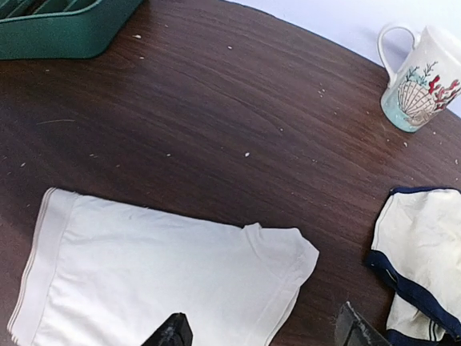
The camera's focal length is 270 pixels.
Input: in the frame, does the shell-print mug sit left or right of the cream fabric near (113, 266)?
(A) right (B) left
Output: (A)
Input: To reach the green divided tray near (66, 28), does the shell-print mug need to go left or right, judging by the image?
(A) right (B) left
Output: (B)
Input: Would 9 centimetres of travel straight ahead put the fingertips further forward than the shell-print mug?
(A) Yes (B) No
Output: (B)
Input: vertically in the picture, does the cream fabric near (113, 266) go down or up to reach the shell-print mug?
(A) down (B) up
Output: (B)
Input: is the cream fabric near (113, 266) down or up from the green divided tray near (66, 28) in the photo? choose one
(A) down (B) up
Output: (A)
